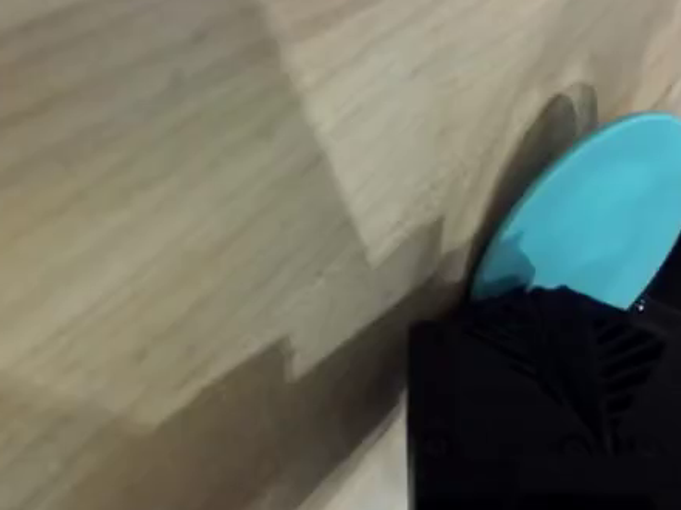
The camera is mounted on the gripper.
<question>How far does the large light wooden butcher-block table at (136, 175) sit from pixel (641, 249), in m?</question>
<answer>roughly 0.193 meters</answer>
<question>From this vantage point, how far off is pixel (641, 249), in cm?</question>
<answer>roughly 20.6 centimeters</answer>
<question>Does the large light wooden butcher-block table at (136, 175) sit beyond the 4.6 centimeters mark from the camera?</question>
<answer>yep</answer>
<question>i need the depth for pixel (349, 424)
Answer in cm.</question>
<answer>roughly 15.3 centimeters</answer>
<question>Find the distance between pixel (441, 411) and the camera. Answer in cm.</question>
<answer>roughly 13.3 centimeters</answer>
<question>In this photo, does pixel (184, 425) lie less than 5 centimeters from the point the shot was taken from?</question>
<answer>nope</answer>
